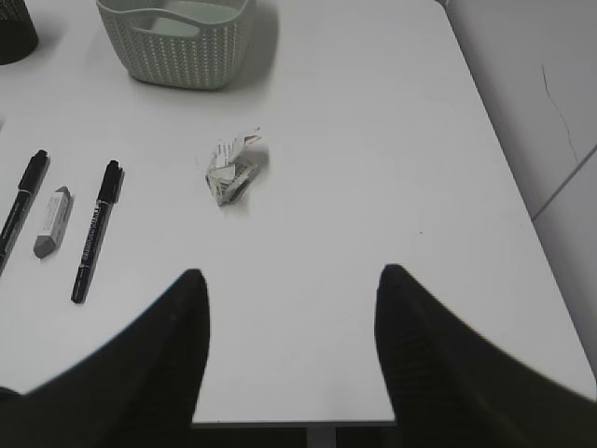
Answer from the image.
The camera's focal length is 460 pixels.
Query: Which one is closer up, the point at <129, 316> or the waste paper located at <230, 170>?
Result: the point at <129, 316>
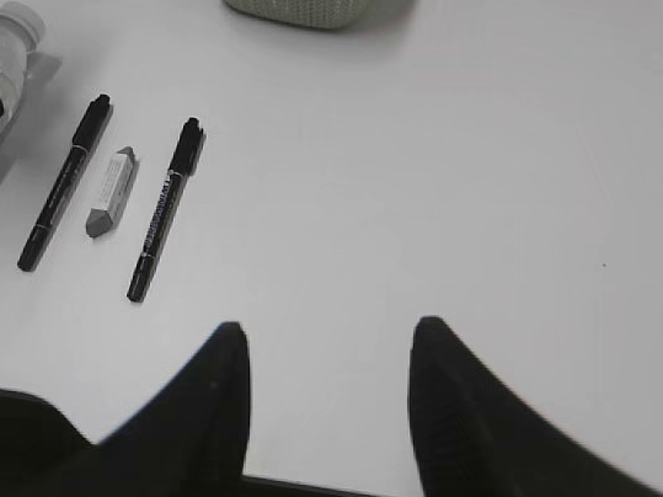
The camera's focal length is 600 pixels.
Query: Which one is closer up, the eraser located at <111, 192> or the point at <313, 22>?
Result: the eraser located at <111, 192>
